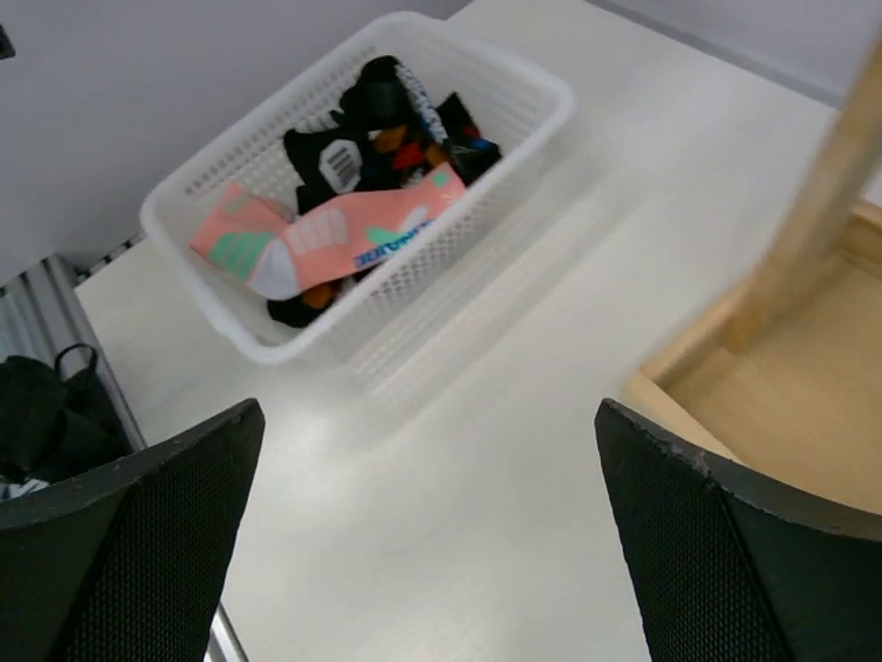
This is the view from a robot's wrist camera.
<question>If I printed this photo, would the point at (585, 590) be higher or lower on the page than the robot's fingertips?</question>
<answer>lower</answer>
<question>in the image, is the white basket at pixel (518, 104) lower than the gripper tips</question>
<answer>no</answer>
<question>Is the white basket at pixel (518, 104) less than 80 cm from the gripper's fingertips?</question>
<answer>yes</answer>
